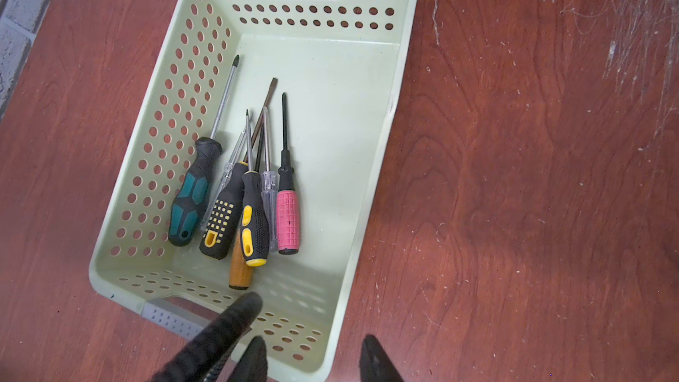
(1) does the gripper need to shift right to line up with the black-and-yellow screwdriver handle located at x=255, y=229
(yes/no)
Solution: No.
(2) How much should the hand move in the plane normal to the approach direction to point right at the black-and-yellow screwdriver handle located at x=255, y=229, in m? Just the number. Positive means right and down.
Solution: -0.059, 0.042
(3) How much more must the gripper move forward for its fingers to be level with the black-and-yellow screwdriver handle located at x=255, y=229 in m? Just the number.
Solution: 0.144
